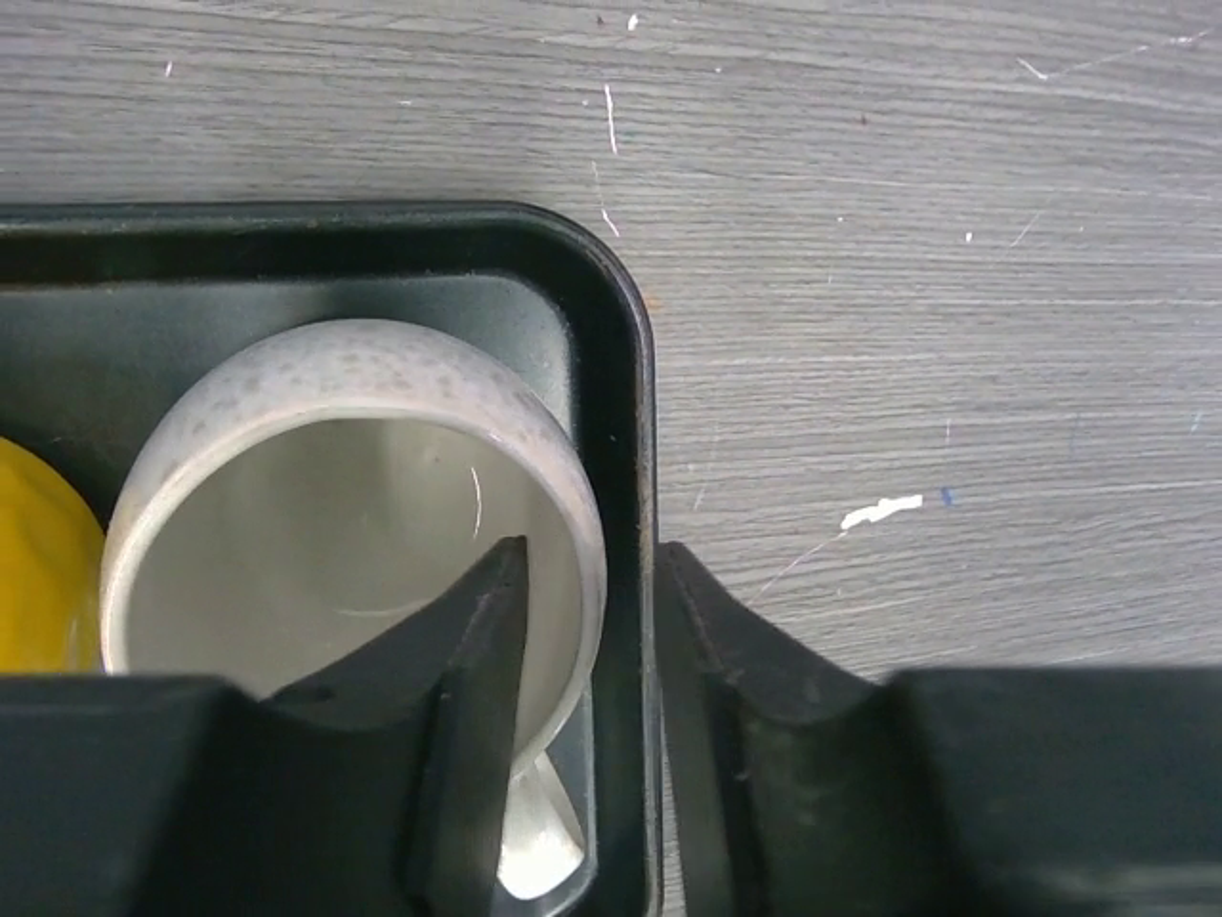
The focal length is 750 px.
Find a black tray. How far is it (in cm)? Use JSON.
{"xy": [125, 300], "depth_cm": 17.6}
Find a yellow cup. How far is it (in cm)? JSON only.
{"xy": [48, 526], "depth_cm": 15.5}
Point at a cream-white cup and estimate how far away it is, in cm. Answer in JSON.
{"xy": [329, 478], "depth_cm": 19.7}
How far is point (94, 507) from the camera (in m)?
0.184
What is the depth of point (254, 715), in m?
0.041
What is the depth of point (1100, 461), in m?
0.273
